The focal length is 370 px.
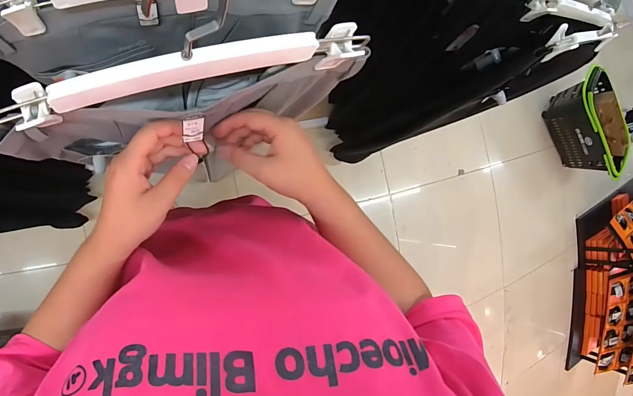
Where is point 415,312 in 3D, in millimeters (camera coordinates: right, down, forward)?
(108, 118, 370)

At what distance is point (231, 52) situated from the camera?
234mm

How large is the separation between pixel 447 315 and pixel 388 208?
1.219m

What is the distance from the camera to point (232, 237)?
0.340 m

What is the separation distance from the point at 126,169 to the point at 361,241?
9.26 inches

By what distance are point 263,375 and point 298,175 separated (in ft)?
0.649

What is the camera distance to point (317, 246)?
0.330 m

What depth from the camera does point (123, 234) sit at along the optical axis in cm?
27.7

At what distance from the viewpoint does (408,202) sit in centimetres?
161.3

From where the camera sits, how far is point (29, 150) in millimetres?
253

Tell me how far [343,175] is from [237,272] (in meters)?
1.275

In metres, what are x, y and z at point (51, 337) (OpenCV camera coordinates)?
(-0.235, 0.136, 0.263)

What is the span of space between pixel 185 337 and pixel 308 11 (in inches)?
12.19

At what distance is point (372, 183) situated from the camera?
5.174 feet

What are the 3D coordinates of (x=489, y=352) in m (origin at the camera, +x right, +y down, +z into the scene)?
(0.996, 0.820, 1.764)

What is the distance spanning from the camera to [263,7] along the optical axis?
0.315 m

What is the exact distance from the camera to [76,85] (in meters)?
0.196
